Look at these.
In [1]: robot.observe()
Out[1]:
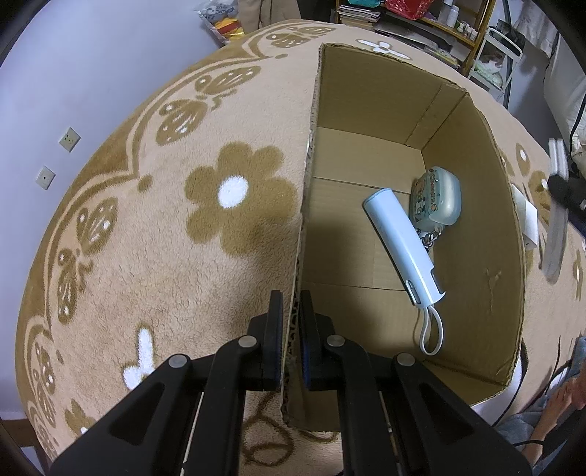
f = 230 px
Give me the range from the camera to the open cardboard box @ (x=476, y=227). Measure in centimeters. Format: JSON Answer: {"result_cm": 13.4}
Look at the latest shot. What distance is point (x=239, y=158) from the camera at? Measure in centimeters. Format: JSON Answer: {"result_cm": 22.2}
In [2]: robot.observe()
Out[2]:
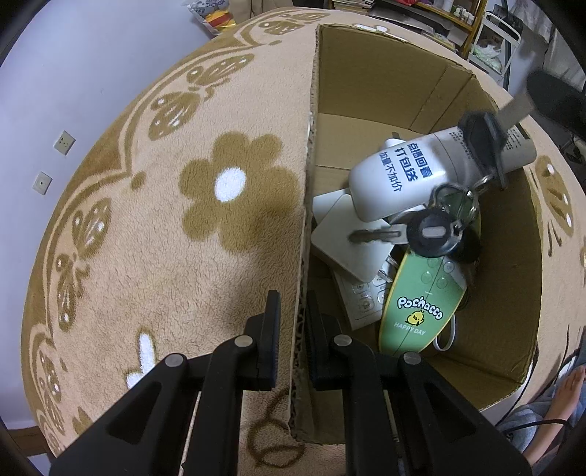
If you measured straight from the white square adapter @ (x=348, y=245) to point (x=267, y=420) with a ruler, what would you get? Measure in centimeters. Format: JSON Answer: {"result_cm": 16.0}
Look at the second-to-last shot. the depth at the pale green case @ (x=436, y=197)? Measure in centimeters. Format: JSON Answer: {"result_cm": 15.8}
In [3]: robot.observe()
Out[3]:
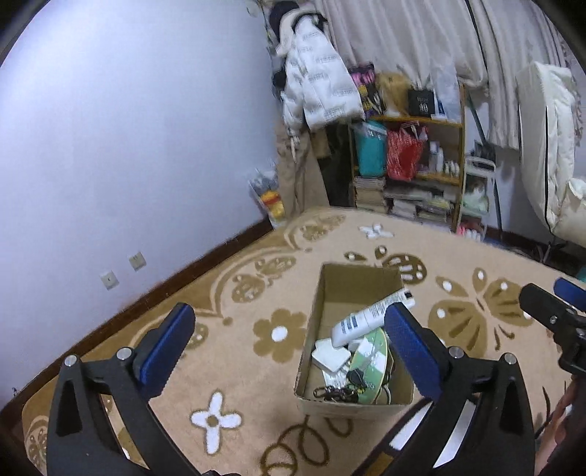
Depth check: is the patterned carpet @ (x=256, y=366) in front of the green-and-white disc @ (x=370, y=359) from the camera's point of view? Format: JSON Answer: {"result": false}
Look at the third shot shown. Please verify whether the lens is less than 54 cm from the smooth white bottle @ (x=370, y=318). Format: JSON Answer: {"result": true}
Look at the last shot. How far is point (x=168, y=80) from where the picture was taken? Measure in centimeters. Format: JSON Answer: {"result_cm": 86.6}
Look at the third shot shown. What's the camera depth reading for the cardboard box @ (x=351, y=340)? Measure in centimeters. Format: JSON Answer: {"result_cm": 30.8}
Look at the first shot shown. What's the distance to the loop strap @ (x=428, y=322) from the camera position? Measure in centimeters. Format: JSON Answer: {"result_cm": 17.3}
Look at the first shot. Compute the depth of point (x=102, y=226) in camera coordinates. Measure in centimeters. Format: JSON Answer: {"result_cm": 20.6}
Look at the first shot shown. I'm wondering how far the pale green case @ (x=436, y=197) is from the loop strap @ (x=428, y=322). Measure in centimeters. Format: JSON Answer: {"result_cm": 11.3}
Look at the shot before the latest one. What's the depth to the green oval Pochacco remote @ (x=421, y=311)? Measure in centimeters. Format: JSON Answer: {"result_cm": 13.5}
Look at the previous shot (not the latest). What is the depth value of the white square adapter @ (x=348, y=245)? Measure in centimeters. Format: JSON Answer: {"result_cm": 14.0}
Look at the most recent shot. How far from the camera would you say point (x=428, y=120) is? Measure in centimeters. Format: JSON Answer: {"result_cm": 87.9}
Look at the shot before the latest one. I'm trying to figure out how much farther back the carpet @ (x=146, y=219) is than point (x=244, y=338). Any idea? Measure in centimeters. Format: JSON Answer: {"result_cm": 11.2}
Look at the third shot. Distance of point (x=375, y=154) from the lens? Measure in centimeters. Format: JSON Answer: {"result_cm": 111.6}
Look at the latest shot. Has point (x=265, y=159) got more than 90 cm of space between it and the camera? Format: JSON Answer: {"result": true}
